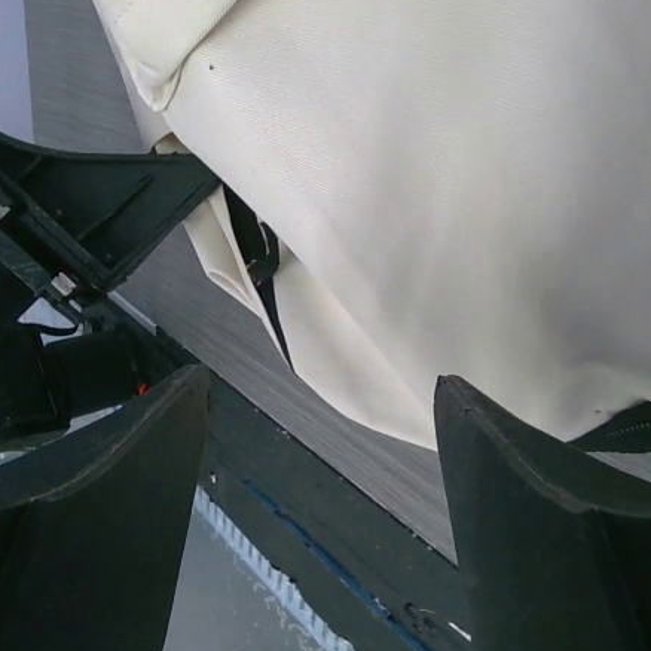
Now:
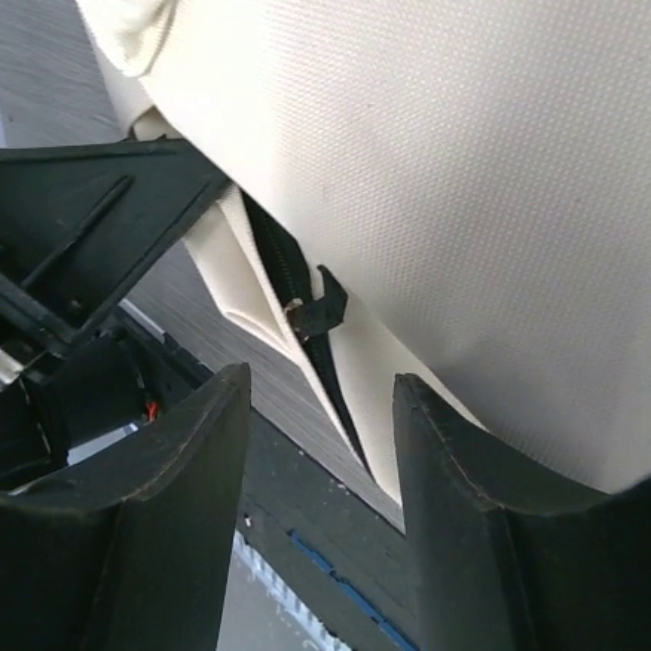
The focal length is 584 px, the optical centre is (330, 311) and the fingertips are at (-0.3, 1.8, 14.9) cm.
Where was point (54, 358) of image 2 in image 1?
[92, 289]
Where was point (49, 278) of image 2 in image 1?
[94, 237]
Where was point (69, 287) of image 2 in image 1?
[105, 245]
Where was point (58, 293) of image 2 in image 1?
[98, 248]
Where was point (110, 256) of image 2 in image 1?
[135, 226]
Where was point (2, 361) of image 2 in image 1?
[63, 280]
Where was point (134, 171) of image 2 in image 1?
[154, 173]
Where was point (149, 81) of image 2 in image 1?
[167, 114]
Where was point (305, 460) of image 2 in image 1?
[259, 415]
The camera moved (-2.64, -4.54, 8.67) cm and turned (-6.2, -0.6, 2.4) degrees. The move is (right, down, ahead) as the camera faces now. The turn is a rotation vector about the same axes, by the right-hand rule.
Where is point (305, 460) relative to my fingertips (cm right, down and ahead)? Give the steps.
Match in image 1: (259, 415)
Lens distortion: small
Without the rotation = (259, 415) rotated by (6.2, 0.6, -2.4) degrees = (269, 353)
Disparity in y = 353 - 460 = -107 px
Pixels from centre = 353 - 311 = 42 px
Depth = (focal length * move down - pixels from centre * move ahead) / disparity = (584 * (-4.54) - 42 * 8.67) / (-107) = (-2651.36 - 364.14) / (-107) = -3015.5 / (-107) = 28.2 cm
Right of the camera = (x - centre x) * depth / focal length = (305 - 330) * 28.2 / 584 = -1.2 cm
Down from the camera = (y - centre y) * depth / focal length = (460 - 311) * 28.2 / 584 = 7.2 cm
From the fingertips = (right, down, depth) - fingertips = (-1.2, 7.2, 28.2) - (-0.3, 1.8, 14.9) = (-0.9, 5.4, 13.3) cm
Would the fingertips close on that exact spot? no
